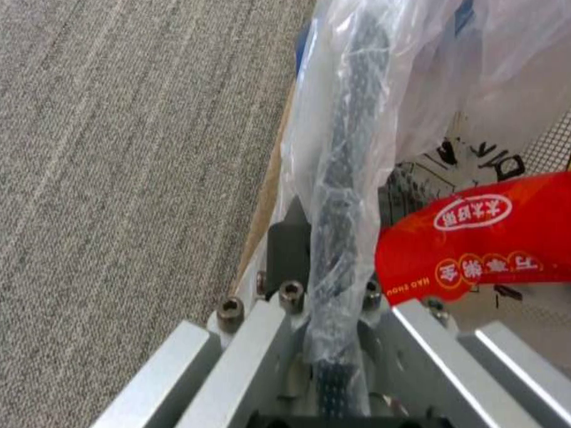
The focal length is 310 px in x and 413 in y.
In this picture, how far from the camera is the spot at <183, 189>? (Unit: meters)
Around 0.428 meters.
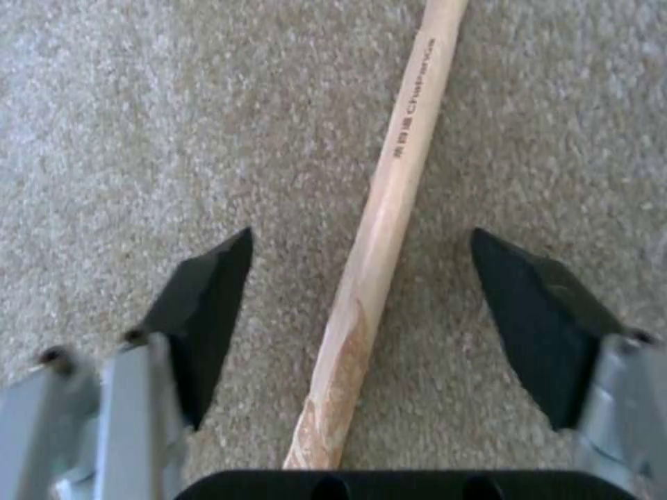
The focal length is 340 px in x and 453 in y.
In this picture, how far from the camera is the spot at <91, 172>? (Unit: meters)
Around 0.165 meters.
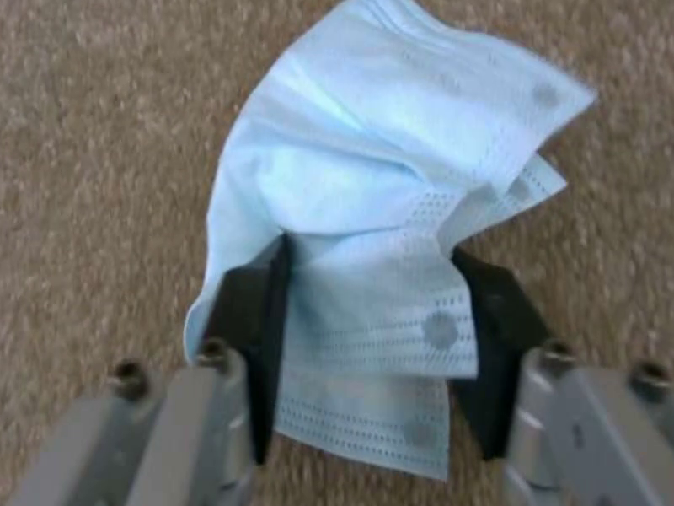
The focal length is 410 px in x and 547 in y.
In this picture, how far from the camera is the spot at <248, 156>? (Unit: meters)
Around 0.137 meters.
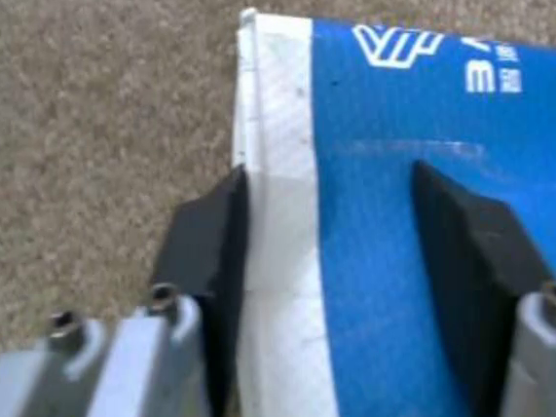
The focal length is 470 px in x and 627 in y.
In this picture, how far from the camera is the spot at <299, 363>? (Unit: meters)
Around 0.114 meters.
